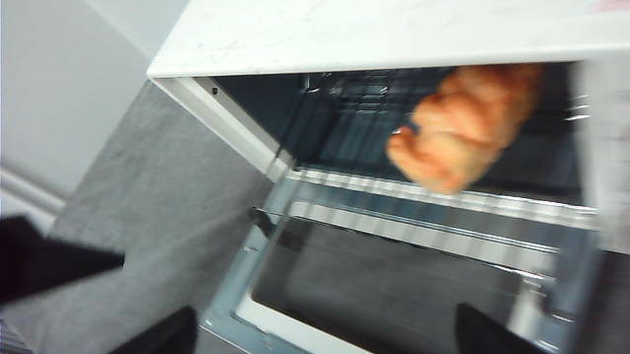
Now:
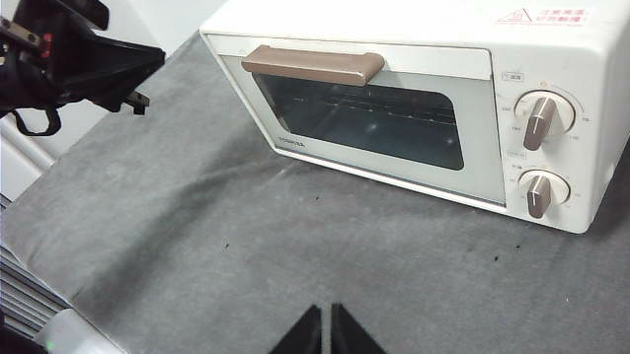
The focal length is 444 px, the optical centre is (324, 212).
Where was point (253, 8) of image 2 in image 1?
[207, 33]
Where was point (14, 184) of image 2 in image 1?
hidden
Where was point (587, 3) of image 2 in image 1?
out of view
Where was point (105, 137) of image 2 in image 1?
[97, 188]
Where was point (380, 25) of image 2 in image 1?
[385, 38]
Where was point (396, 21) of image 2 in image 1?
[409, 28]
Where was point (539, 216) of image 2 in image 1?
out of view
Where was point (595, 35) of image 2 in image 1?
out of view
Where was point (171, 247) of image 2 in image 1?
hidden
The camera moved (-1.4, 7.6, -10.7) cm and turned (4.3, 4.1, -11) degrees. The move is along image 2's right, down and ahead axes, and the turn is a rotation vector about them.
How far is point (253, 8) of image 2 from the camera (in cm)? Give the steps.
Same point in image 1: (207, 33)
Lens distortion: small
Without the rotation = (207, 33) rotated by (-4.3, -4.1, 11) degrees = (210, 46)
Disparity in x = 210 - 253 = -43 px
Pixels from centre = 210 - 324 = -114 px
Depth = (focal length · move right - pixels from centre · move ahead) / disparity = (444 · (-1.4) - (-114) · (-10.7)) / (-43) = (-621.6 - 1219.8) / (-43) = -1841.4 / (-43) = 42.8 cm
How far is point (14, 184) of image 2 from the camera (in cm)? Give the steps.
Same point in image 1: hidden, so can't triangulate
Depth ≈ 139.3 cm
